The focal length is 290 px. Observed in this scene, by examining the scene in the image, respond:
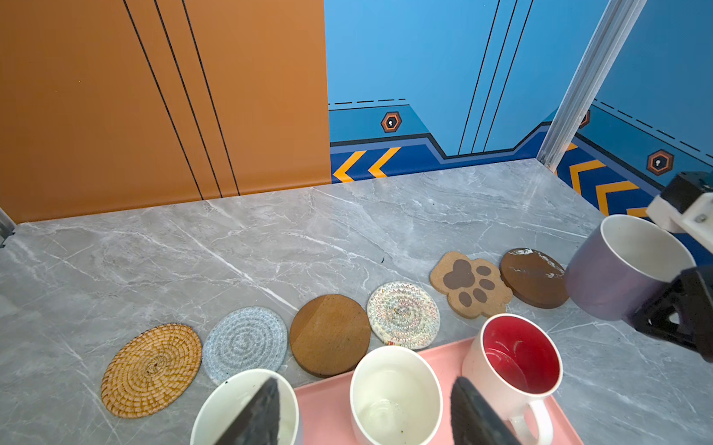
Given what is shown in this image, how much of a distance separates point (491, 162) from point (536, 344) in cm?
54.7

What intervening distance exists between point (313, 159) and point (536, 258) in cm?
46.8

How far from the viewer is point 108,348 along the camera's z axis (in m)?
0.386

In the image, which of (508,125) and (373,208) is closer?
(373,208)

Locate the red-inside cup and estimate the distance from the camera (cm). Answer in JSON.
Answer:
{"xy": [519, 360], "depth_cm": 35.1}

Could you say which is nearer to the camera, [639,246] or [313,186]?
[639,246]

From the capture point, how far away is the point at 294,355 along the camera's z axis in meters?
0.371

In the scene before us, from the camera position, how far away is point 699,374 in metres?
0.369

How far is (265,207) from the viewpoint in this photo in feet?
1.935

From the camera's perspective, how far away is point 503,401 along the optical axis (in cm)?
29.2

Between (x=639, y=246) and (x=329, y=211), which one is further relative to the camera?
(x=329, y=211)

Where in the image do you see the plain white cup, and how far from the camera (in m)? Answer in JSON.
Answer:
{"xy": [395, 401], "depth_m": 0.323}

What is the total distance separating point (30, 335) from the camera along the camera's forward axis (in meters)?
0.396

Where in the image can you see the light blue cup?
[231,414]

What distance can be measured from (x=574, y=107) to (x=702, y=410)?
1.963ft

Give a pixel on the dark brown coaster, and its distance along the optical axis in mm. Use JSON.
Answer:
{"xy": [533, 277], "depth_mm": 464}

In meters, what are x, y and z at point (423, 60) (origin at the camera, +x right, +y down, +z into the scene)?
(0.131, -0.292, 0.566)

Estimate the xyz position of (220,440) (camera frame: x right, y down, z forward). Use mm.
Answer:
(-32, 48, 69)

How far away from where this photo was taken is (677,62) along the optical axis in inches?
20.11

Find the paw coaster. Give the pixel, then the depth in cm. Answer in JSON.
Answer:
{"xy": [469, 284], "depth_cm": 45.7}

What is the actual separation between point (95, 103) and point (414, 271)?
570 millimetres

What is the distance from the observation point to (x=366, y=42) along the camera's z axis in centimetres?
52.2

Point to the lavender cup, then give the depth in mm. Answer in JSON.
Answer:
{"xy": [613, 271], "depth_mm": 285}
